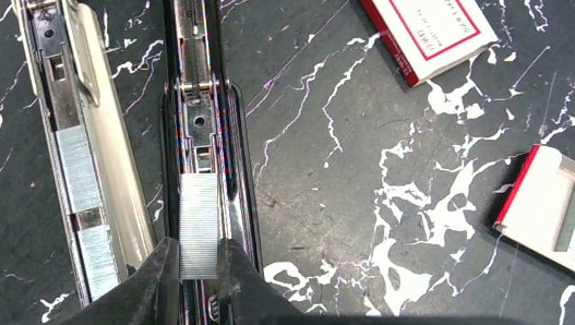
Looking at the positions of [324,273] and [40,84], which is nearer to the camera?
[40,84]

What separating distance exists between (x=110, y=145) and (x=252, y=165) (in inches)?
2.45

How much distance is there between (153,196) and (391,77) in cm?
11.9

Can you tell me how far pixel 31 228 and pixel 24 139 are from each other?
4.1 centimetres

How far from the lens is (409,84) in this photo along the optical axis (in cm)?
22.1

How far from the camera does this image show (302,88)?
0.218 meters

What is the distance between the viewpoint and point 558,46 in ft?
0.761

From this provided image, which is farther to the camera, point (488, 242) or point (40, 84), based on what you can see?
point (488, 242)

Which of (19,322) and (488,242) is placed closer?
(19,322)

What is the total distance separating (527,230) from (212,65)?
14.4 cm

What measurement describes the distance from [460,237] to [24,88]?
20.5cm

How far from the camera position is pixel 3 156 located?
19.9 centimetres

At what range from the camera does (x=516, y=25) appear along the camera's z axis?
0.232 metres

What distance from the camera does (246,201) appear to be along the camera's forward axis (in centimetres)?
19.5

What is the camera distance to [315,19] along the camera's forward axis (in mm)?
224

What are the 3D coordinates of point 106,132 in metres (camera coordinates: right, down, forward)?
(-0.078, -0.013, 0.197)

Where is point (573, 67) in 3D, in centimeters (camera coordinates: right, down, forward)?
(12.5, -4.2, 23.0)

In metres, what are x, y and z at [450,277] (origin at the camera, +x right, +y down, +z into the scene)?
(0.068, 0.049, 0.208)

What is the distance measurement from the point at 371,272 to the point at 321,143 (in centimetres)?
5.9

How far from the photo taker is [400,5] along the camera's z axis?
0.714ft

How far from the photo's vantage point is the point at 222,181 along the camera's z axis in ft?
0.572
